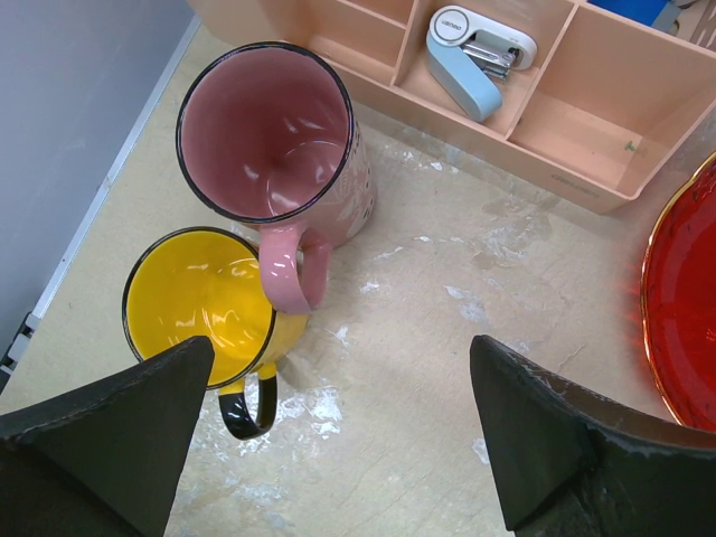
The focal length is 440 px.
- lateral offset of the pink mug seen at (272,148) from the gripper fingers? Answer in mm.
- Left 51 millimetres
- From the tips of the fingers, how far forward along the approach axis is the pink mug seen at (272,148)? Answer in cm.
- About 17 centimetres
